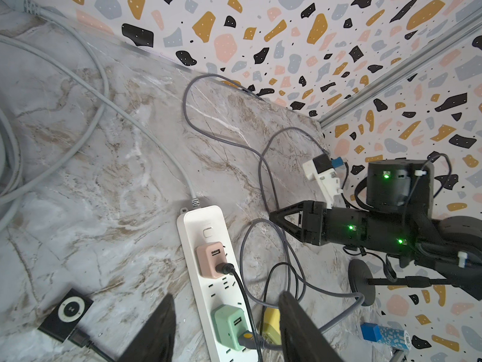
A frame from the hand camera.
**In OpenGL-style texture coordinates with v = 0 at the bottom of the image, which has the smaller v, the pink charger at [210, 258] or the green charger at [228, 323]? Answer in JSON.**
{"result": "the green charger"}

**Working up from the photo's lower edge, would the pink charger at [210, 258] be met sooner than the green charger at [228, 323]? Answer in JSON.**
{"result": "no"}

